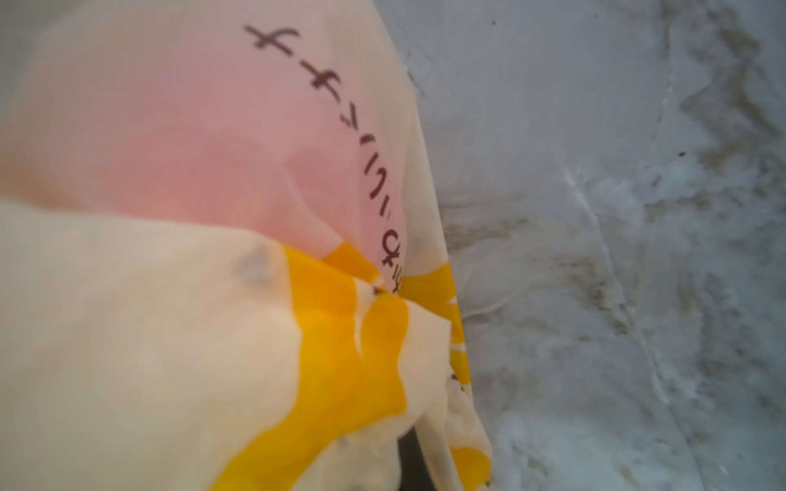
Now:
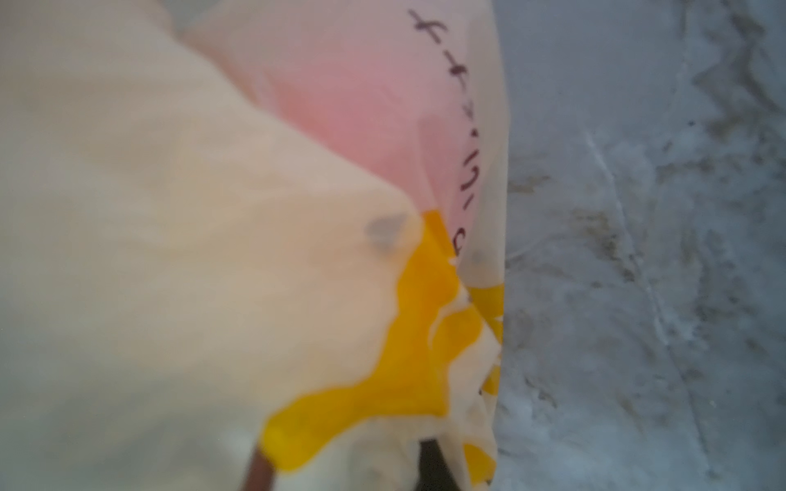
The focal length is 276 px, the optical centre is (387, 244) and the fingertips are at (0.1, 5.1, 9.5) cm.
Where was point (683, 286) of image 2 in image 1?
[682, 337]
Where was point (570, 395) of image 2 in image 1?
[562, 462]
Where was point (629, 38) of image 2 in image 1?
[607, 62]
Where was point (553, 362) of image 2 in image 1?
[542, 425]
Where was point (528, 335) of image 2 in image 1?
[513, 395]
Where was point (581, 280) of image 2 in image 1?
[568, 334]
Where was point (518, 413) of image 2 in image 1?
[505, 482]
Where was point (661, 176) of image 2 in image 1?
[651, 215]
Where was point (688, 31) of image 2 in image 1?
[672, 51]
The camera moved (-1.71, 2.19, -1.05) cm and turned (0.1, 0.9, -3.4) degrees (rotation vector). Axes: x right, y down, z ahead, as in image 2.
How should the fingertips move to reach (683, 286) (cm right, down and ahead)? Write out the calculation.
In image 1: (682, 337)
Lens distortion: small
Without the rotation = (682, 337) rotated by (-0.1, -0.9, 3.4) degrees = (667, 353)
Disparity in y = 353 - 286 = 67 px
Pixels from centre = 353 - 244 = 109 px
Depth = (focal length * move down - pixels from centre * move ahead) / disparity = (276 * 2.19 - 109 * (-1.05)) / 67 = (604.44 - (-114.45)) / 67 = 718.89 / 67 = 10.7 cm
Right of the camera = (x - centre x) * depth / focal length = (683 - 387) * 10.7 / 276 = 11.5 cm
Down from the camera = (y - centre y) * depth / focal length = (286 - 244) * 10.7 / 276 = 1.6 cm
From the fingertips = (right, down, depth) - fingertips = (11.5, 1.6, 10.7) - (0.1, 5.1, 9.5) = (11.4, -3.5, 1.2) cm
If I closed now, would that point be between the fingertips? no
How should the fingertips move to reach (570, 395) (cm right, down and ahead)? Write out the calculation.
In image 1: (562, 462)
Lens distortion: small
Without the rotation = (562, 462) rotated by (-0.1, -0.9, 3.4) degrees = (543, 471)
Disparity in y = 471 - 395 = 76 px
Pixels from centre = 471 - 244 = 227 px
Depth = (focal length * move down - pixels from centre * move ahead) / disparity = (276 * 2.19 - 227 * (-1.05)) / 76 = (604.44 - (-238.35)) / 76 = 842.79 / 76 = 11.1 cm
Right of the camera: about 7.4 cm
Down from the camera: about 5.7 cm
From the fingertips = (right, down, depth) - fingertips = (7.4, 5.7, 11.1) - (0.1, 5.1, 9.5) = (7.3, 0.6, 1.6) cm
If I closed now, would that point be between the fingertips? no
